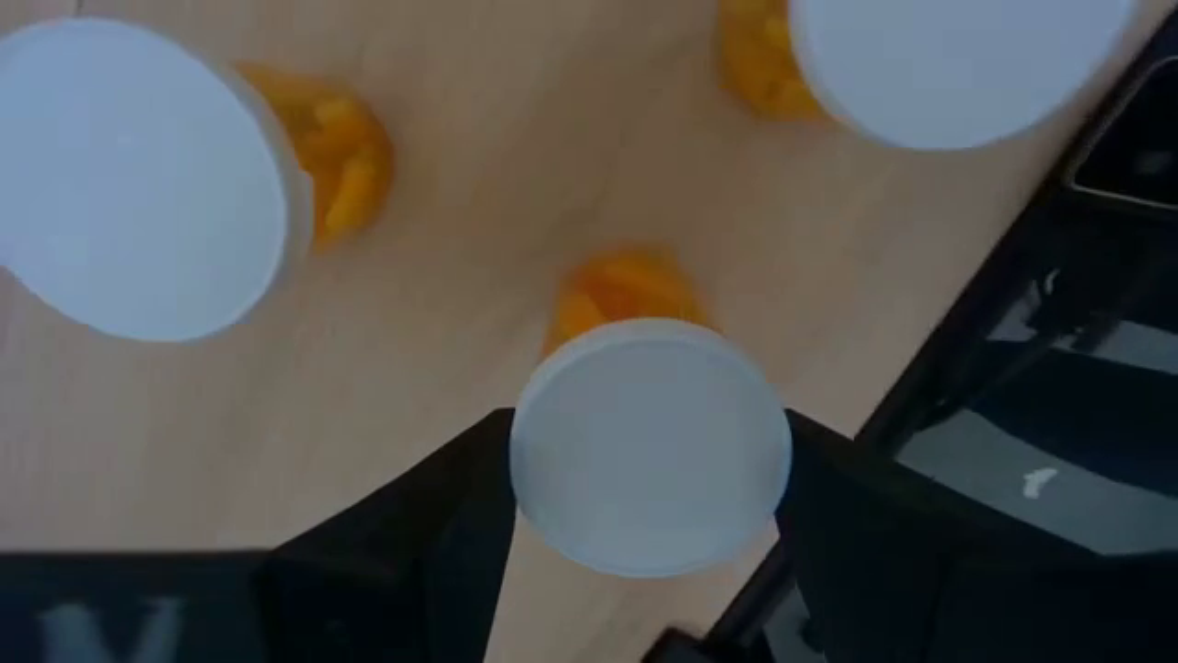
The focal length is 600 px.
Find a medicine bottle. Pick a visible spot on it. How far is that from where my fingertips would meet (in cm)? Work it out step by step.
Where the fingertips would meet: pixel (648, 441), depth ≈ 11.0 cm
Medicine bottle: pixel (648, 442), depth ≈ 9.2 cm
Ahead = object depth - fingertip depth = 9.2 - 11.0 = -1.8 cm
Right of the fingertips ≈ -0.2 cm
Down from the fingertips ≈ -0.3 cm
Straight-line distance = √(ahead² + right² + down²) = √((-1.8)² + (-0.2)² + (-0.3)²) = 1.8 cm
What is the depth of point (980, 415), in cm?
22.3
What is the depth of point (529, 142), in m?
0.151
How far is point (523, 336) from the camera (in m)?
0.171
